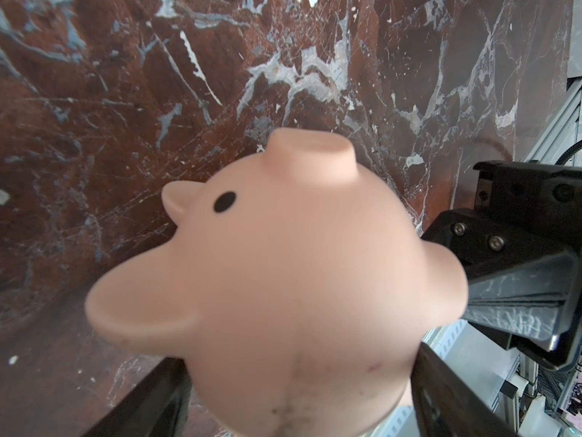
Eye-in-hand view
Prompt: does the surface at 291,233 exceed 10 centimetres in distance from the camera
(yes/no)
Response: no

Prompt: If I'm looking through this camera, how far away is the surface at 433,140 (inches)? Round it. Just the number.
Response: 9

